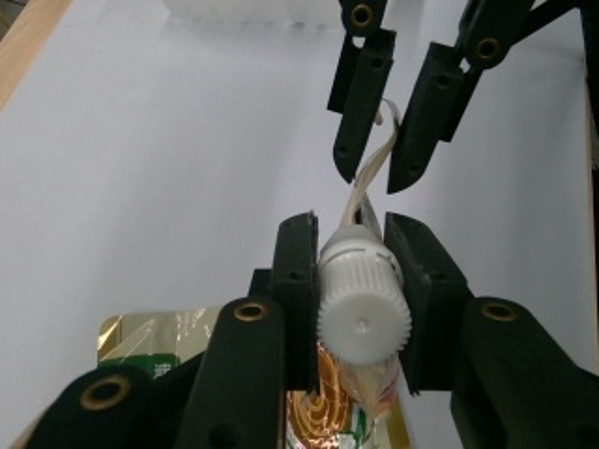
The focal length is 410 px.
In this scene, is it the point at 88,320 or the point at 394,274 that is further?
the point at 88,320

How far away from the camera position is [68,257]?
1.005 ft

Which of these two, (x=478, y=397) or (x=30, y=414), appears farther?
(x=30, y=414)

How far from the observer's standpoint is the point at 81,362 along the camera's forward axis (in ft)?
0.889

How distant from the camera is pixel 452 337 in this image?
0.259ft

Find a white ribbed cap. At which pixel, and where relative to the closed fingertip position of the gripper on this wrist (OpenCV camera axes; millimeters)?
[364, 302], offset (1, 8, -32)

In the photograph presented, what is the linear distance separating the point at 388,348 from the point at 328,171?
0.225 metres

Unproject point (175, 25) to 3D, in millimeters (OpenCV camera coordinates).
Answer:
(-120, -193, 393)

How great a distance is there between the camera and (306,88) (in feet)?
1.095

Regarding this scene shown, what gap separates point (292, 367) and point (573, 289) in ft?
0.749

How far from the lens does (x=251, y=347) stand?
65 mm

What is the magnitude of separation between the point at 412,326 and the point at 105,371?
57 mm

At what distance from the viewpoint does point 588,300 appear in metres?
0.234

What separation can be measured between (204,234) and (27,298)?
13.8cm

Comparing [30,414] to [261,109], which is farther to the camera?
[261,109]

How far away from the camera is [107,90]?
371 millimetres

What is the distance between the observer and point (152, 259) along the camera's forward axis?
0.293 metres

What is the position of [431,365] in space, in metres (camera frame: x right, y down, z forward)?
(0.026, 0.028, 0.080)
